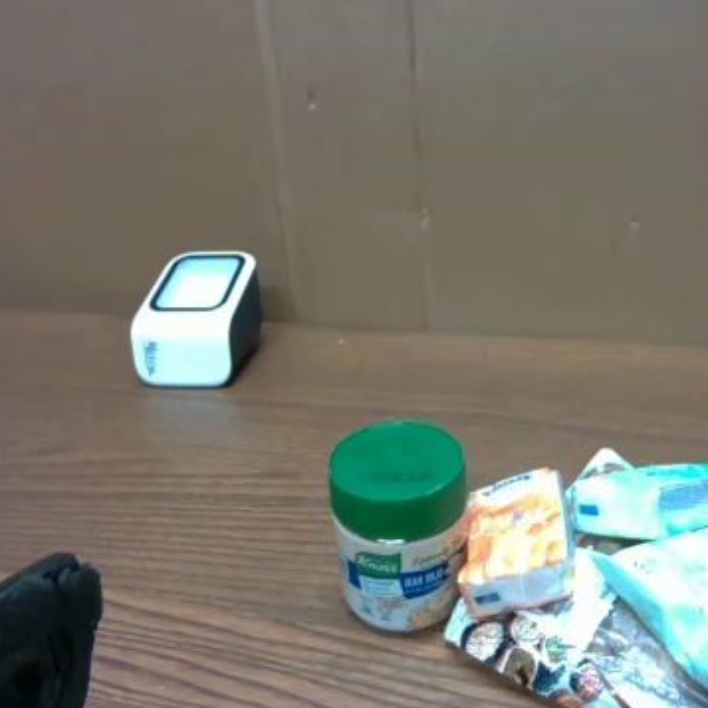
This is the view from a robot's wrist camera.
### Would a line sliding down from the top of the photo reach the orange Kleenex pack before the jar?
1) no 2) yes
1

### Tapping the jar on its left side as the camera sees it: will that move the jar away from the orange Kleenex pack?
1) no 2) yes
1

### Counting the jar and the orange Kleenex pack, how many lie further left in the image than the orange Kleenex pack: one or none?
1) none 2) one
2

